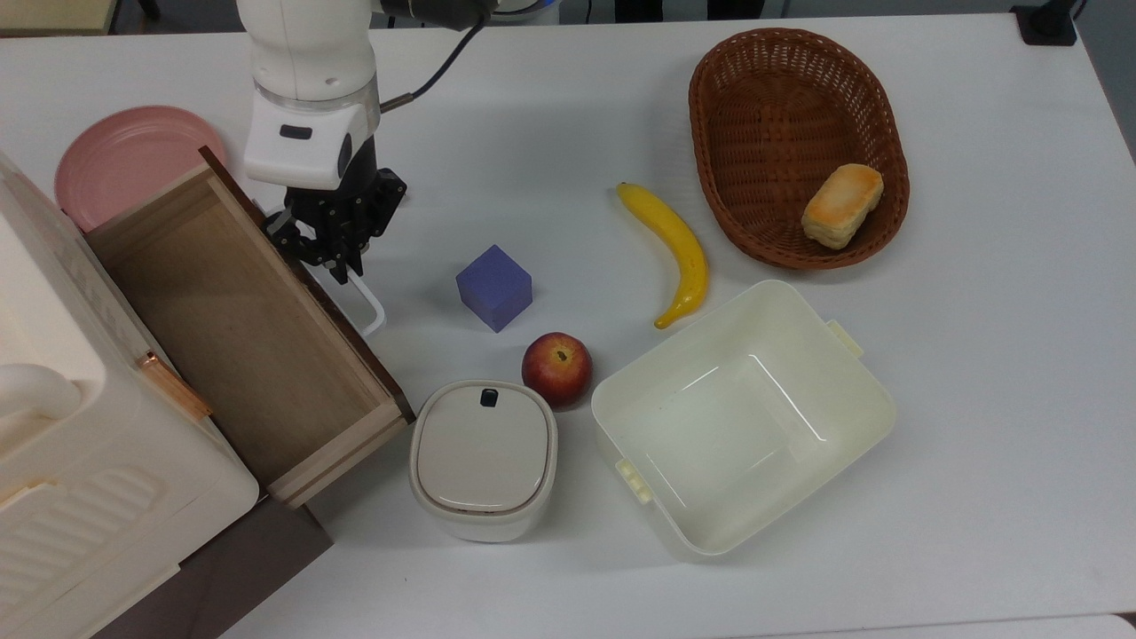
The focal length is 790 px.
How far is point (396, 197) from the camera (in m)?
0.715
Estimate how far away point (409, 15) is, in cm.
59.8
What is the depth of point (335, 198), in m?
0.633
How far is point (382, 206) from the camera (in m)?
0.714
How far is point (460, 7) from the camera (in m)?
0.572
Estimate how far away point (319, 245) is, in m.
0.705
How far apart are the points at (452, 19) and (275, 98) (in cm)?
14.1
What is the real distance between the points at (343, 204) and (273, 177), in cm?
13.0
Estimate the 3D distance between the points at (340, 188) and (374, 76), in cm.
9.5
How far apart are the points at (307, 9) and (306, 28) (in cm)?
1.3
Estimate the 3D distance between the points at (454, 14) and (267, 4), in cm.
13.7
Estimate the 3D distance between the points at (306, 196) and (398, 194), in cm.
10.0
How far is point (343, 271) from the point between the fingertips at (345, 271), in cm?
2.1
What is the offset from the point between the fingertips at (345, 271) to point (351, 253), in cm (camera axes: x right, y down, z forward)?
1.1, -1.5, -2.1
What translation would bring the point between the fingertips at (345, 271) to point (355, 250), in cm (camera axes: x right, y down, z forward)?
1.7, -1.7, -2.9
